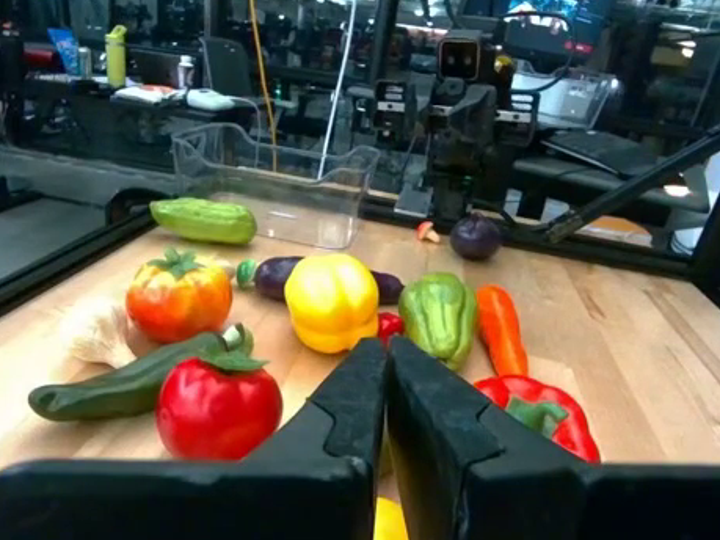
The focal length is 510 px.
**Which of the dark eggplant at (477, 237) or the tomato at (181, 291) would a right-to-left scan of the image pass over second? Answer in JSON.**
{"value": "the tomato"}

**If the photo is revealed on screen with an upward wipe, which of the red pepper at (535, 402) or the dark eggplant shows up first? Answer in JSON.**
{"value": "the red pepper"}

**If you subtract the horizontal image position of the tomato at (181, 291) from that of the yellow pepper at (330, 291), measured from the left edge, is the result positive? Answer in JSON.**
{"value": "yes"}

**In this frame rotated by 180 degrees, is the yellow pepper at (330, 291) to the left or right of the red pepper at (535, 402)? Answer in JSON.**
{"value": "right"}

**Compared with the right side of the image, does the left side show less or more of the dark eggplant? Answer in JSON.**
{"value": "less"}

**Pulled directly away from the camera, would the yellow pepper at (330, 291) lead the way ahead of the red pepper at (535, 402)? Answer in JSON.**
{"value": "yes"}

